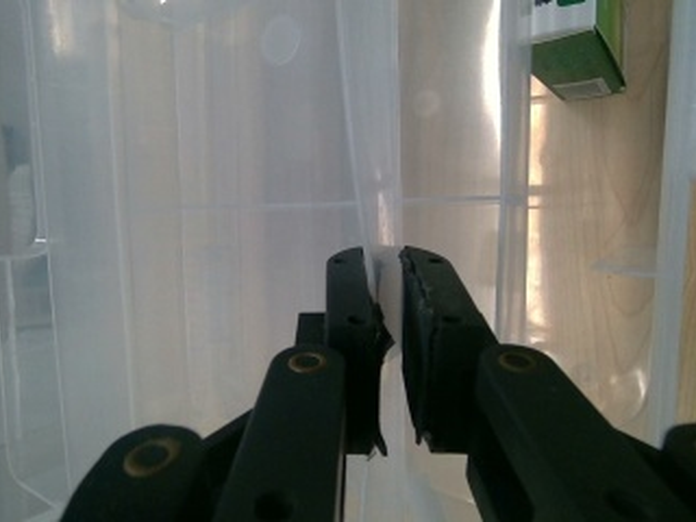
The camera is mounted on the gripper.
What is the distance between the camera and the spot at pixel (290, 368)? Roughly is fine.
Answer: Approx. 7 cm.
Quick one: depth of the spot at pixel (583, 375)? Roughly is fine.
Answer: Approx. 24 cm.
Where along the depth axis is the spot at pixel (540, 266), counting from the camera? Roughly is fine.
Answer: Approx. 25 cm.
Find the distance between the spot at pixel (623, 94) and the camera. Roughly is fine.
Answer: Approx. 22 cm.
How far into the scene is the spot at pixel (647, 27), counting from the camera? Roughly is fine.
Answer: Approx. 21 cm.
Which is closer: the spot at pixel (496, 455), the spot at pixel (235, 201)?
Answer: The spot at pixel (496, 455).
